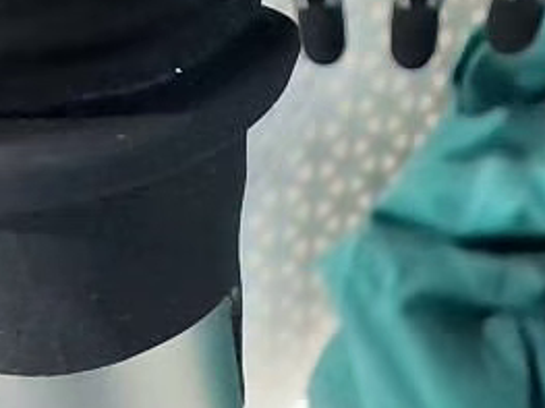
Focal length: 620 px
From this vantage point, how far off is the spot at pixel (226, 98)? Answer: 0.062 m
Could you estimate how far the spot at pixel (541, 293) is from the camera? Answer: 0.177 m
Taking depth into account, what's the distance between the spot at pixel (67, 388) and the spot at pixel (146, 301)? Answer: 0.014 m
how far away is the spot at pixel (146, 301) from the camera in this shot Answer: 0.075 m
